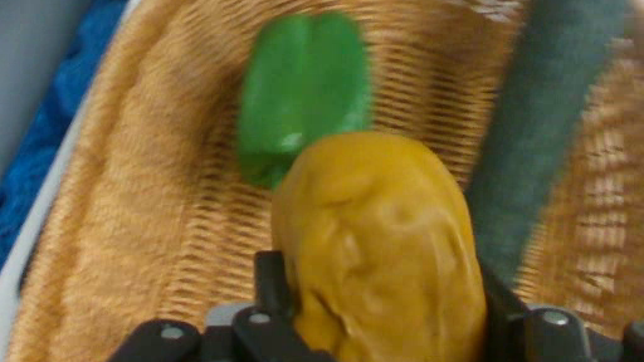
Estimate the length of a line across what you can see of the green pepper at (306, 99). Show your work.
Actual size ≈ 6.0 cm
Edge pixels: (239, 99), (372, 99)
Size in the image = 372 − 239 = 133 px
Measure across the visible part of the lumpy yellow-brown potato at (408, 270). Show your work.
Actual size ≈ 3.8 cm
Edge pixels: (293, 294), (475, 257)
Size in the image = √((475 − 293)² + (294 − 257)²) = 186 px
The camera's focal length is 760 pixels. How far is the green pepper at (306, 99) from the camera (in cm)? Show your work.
Distance from the camera = focal length × actual size / size in the image = 760 × 6.0 / 133 = 34.3 cm
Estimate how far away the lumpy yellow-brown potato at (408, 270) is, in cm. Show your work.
Distance from the camera = focal length × actual size / size in the image = 760 × 3.8 / 186 = 15.5 cm
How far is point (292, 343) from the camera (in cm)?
12.1
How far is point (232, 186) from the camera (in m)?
0.398
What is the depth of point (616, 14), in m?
0.313
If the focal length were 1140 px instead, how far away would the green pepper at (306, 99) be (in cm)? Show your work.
Distance from the camera = focal length × actual size / size in the image = 1140 × 6.0 / 133 = 51.4 cm
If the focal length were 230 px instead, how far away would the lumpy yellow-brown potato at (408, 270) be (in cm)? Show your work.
Distance from the camera = focal length × actual size / size in the image = 230 × 3.8 / 186 = 4.7 cm
